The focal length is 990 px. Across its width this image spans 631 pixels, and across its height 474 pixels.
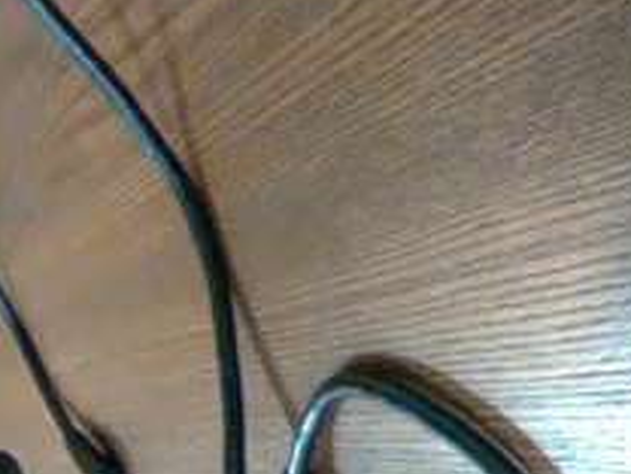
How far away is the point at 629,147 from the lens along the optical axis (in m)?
0.14

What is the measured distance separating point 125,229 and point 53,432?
0.23 meters

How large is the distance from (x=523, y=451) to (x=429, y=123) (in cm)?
6.5

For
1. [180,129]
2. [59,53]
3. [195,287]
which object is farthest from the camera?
[59,53]

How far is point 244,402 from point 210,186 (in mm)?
63

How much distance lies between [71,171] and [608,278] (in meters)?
0.25

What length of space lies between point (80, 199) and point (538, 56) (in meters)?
0.24

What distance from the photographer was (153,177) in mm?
301

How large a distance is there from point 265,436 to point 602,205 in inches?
6.65

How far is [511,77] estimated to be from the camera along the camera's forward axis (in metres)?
0.15

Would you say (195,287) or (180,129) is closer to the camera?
(180,129)

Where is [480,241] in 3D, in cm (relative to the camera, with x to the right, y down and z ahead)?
(3.0, 0.1, 17.6)

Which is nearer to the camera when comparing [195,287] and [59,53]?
[195,287]

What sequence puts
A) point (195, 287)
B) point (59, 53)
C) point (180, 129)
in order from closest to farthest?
point (180, 129) < point (195, 287) < point (59, 53)

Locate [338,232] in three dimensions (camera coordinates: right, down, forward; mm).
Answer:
(6, -1, 219)

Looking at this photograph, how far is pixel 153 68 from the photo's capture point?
0.28m

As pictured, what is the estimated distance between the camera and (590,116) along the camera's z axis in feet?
0.47

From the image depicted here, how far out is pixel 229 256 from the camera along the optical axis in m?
0.27

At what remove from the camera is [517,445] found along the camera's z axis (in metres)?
0.19

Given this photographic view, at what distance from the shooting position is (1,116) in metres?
0.41

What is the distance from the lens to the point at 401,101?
7.18 inches

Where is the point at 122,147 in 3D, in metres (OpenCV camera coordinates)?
(-0.056, -0.027, 0.312)
